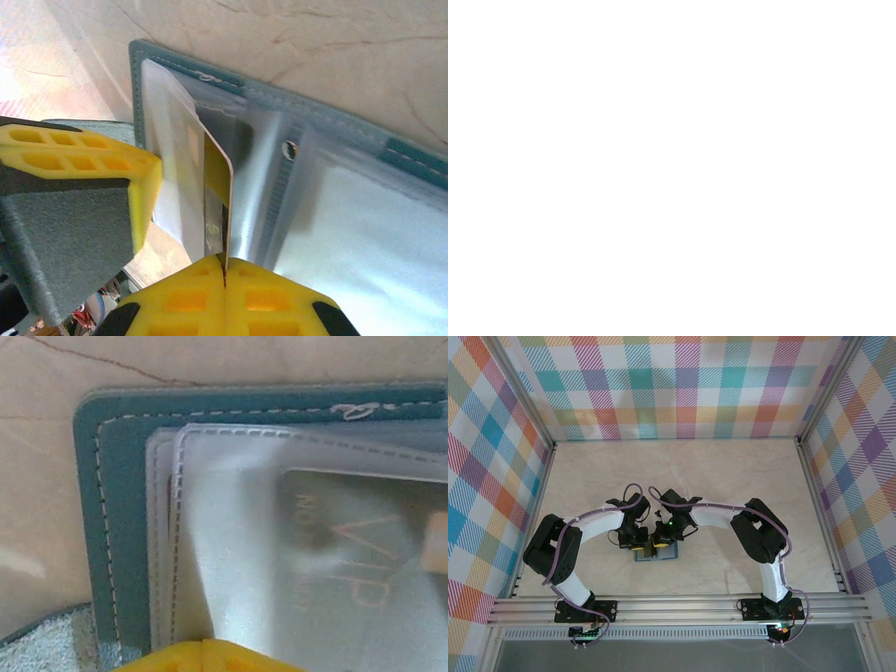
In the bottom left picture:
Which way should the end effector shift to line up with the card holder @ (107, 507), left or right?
Left.
